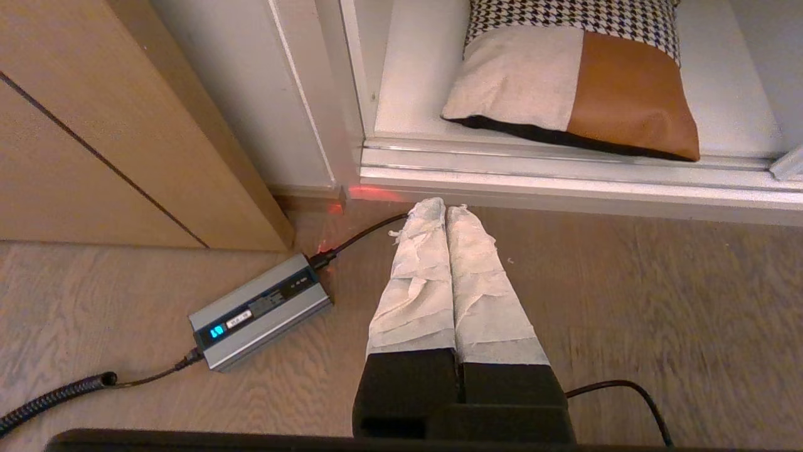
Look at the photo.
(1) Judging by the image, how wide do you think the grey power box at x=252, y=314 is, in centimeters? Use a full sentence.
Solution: The grey power box at x=252, y=314 has a width of 10.2 cm.
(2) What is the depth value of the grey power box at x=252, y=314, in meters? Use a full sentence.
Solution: The grey power box at x=252, y=314 is at a depth of 0.660 m.
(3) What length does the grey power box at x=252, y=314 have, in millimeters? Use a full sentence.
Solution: In real life, the grey power box at x=252, y=314 is about 211 mm long.
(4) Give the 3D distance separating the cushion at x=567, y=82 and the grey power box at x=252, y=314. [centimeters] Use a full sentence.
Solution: The estimated distance from the grey power box at x=252, y=314 to the cushion at x=567, y=82 is 63.6 cm.
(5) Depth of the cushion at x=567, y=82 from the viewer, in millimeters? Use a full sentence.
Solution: From the lens, the cushion at x=567, y=82 is about 661 mm away.
